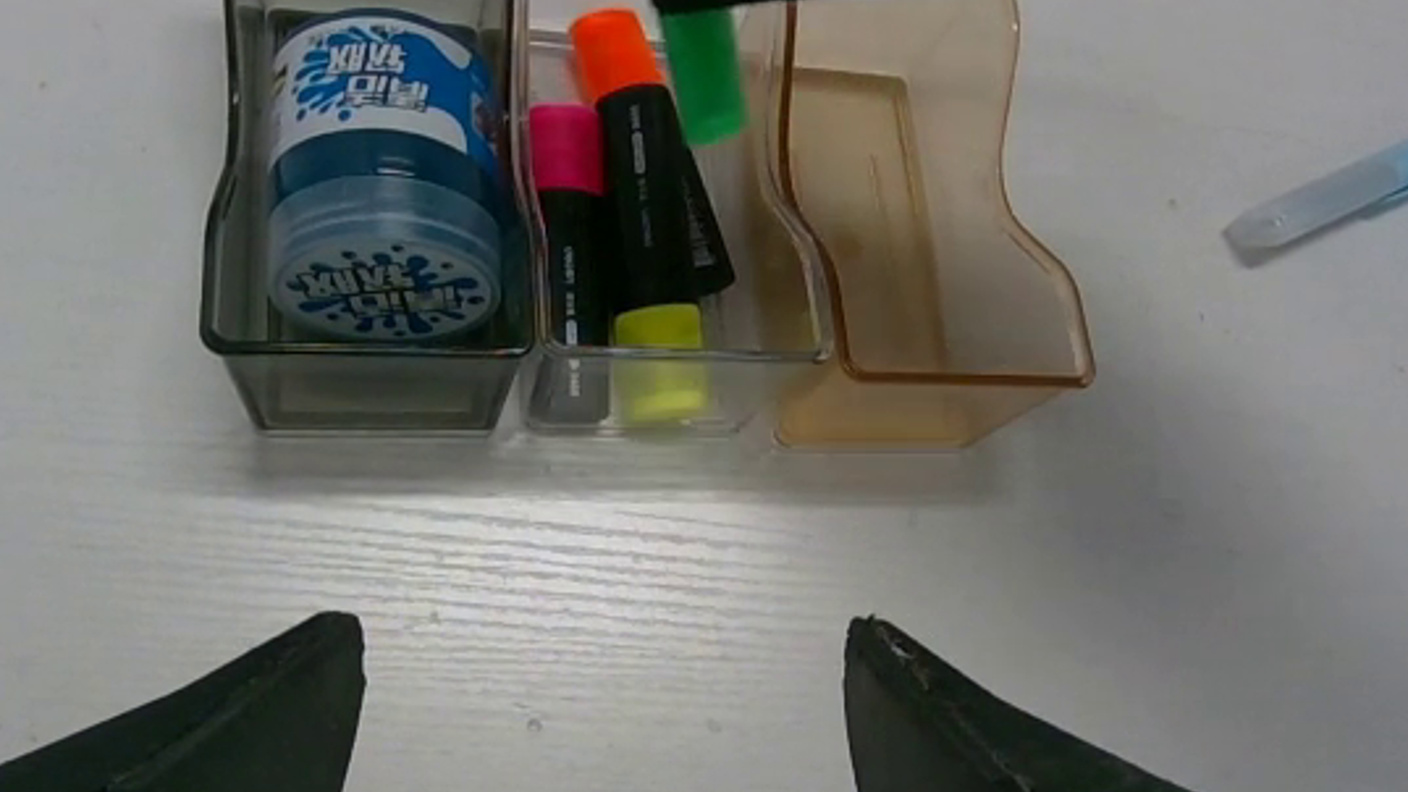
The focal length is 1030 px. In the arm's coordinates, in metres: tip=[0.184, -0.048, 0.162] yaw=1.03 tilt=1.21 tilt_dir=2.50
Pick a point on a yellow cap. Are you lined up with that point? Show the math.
Yellow cap: at (659, 392)
Where the gripper would land if it went straight down: (483, 741)
Gap right in the image ~ 0.045 m
Gap up in the image ~ 0.100 m
Image right, in the arm's axes = (cos(yaw), sin(yaw)) = (cos(1.03), sin(1.03)) = (0.515, 0.857)
Image up, in the arm's axes = (-sin(yaw), cos(yaw)) = (-0.857, 0.515)
Move = gap right * image right + gap up * image up = 0.045 * (0.515, 0.857) + 0.100 * (-0.857, 0.515) = (-0.063, 0.090) m
New position = tip + move = (0.184, -0.048) + (-0.063, 0.090) = (0.121, 0.042) m
Length of the move = sqrt((-0.063)**2 + 0.090**2) = 0.110 m
Lined up (within 0.02 m)? 0.110 >= 0.02, so no
